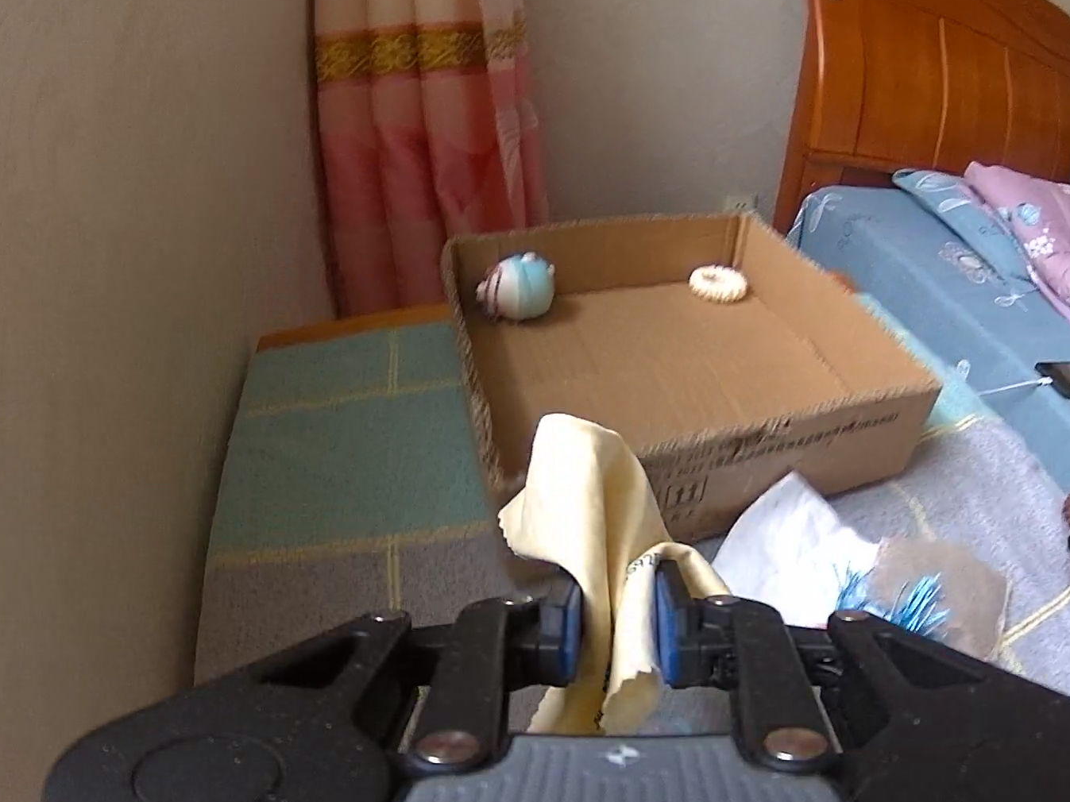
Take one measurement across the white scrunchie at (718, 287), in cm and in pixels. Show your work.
Physical size ≈ 4.9 cm
Edges: (688, 284), (748, 284)
Apparent size = 748 − 688 = 60 px
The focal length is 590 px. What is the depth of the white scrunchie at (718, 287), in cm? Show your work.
Depth = focal length × physical size ÷ apparent size = 590 × 4.9 ÷ 60 = 48.2 cm
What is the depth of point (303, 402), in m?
0.366
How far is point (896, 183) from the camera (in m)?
1.145
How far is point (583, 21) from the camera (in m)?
0.962
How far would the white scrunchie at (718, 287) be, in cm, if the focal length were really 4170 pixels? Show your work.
Depth = focal length × physical size ÷ apparent size = 4170 × 4.9 ÷ 60 = 340.6 cm
